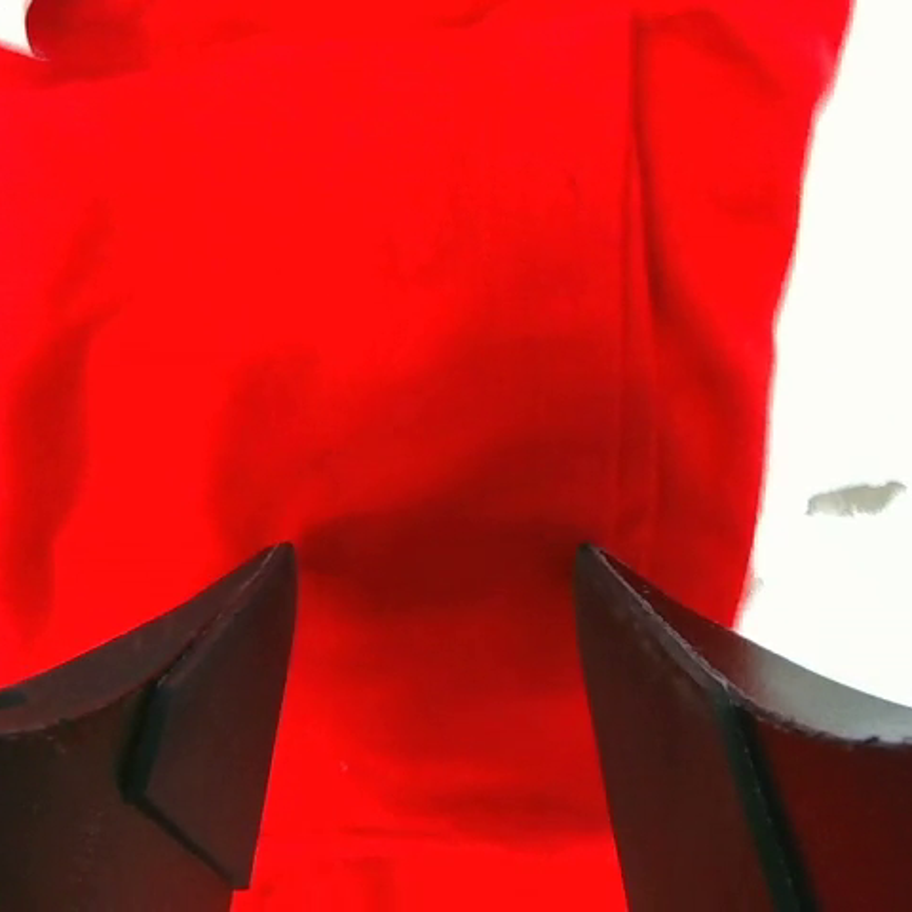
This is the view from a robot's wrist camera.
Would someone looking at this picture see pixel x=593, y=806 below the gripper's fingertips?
Yes.
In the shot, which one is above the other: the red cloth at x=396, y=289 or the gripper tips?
The red cloth at x=396, y=289.
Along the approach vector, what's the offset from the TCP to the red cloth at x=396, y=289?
Roughly 0.030 m.
